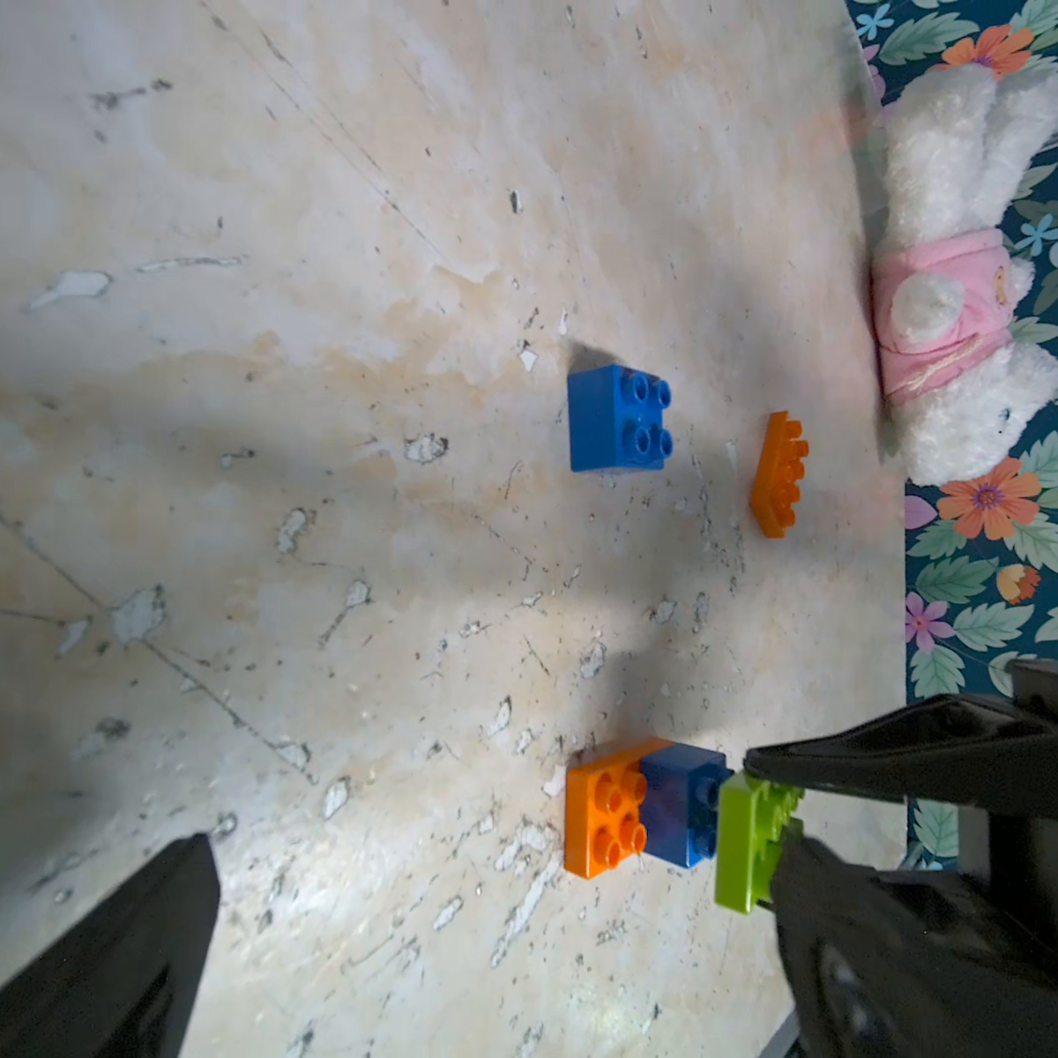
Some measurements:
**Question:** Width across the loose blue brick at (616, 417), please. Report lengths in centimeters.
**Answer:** Just about 4 centimeters.

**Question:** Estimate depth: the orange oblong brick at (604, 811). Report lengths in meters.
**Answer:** Looks like 0.19 meters.

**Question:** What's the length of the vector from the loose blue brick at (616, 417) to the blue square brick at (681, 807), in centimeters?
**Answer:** roughly 12 centimeters

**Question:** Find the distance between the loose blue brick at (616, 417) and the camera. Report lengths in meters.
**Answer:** Close to 0.19 meters.

